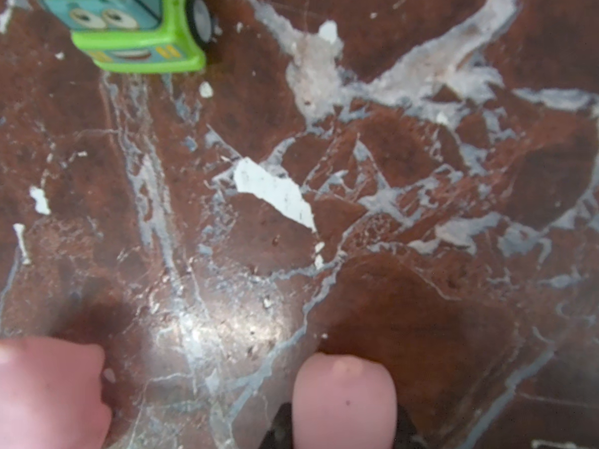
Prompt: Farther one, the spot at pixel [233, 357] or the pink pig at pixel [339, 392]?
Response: the spot at pixel [233, 357]

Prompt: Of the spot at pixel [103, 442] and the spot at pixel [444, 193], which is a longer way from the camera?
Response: the spot at pixel [103, 442]

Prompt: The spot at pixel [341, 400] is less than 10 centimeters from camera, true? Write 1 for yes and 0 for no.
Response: 1

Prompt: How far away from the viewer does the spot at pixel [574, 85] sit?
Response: 7.8 centimeters

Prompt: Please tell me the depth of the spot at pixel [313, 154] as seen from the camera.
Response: 9.4 centimeters

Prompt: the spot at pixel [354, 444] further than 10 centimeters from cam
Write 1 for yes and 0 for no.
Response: 0

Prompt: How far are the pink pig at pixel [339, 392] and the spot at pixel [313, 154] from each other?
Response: 5.7 centimeters

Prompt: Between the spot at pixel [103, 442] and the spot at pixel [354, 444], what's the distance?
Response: 8.3 centimeters

